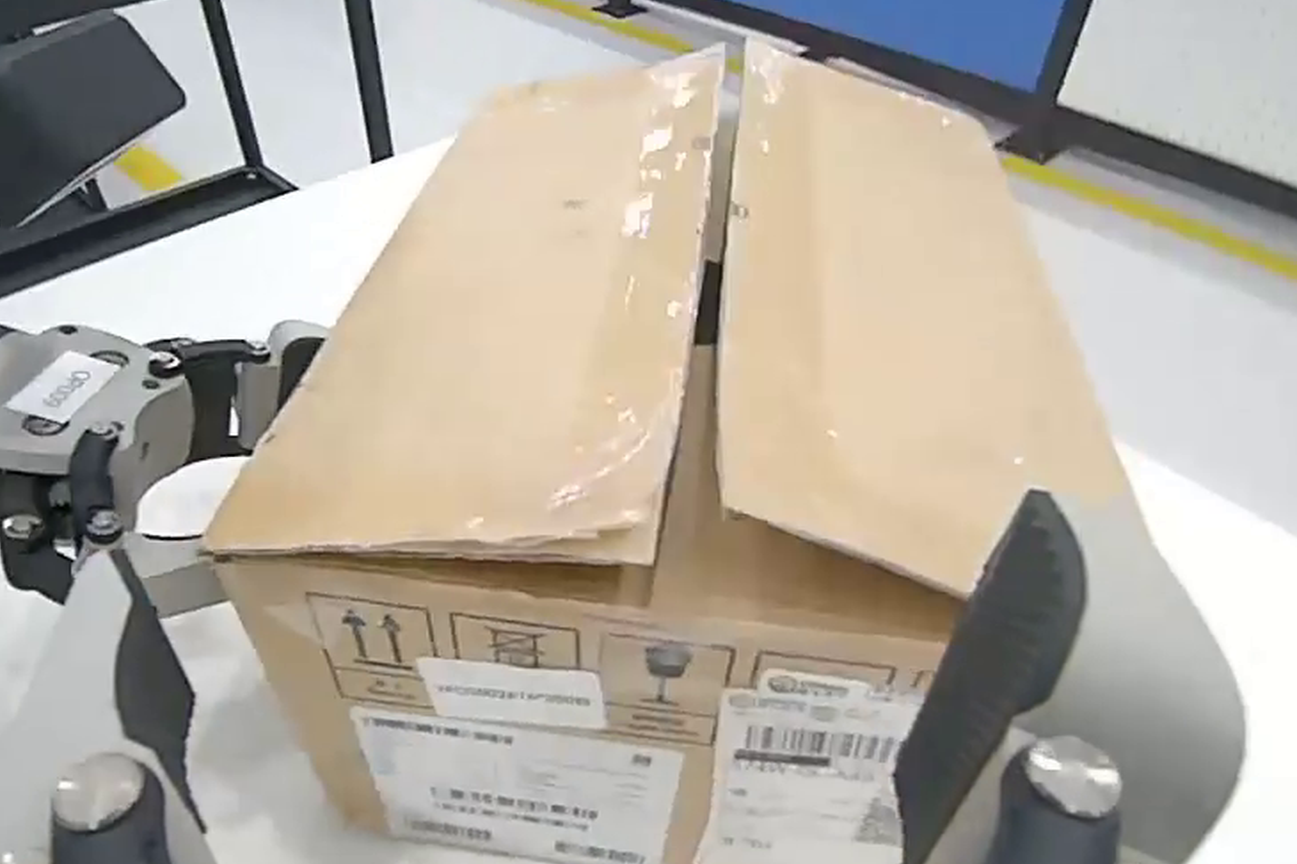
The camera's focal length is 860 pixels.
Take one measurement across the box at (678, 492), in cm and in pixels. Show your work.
Real size ≈ 35.3 cm
Endpoints: (470, 847), (911, 96)
Size in pixels = sqrt((911 - 470)^2 + (847 - 96)^2) = 871 px
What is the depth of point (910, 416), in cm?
23.1
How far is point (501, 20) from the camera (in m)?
2.60
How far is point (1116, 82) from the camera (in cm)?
193.0
